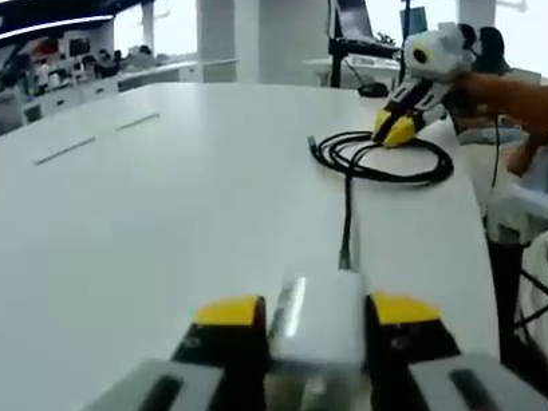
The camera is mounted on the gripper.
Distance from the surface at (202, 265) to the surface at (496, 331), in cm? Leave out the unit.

18.1

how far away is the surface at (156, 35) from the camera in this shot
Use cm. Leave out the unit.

505.8

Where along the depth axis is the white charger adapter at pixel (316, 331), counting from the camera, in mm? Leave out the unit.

96

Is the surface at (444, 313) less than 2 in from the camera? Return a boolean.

false

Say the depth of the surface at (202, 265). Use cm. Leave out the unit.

17.9

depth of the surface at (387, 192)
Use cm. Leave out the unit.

24.7

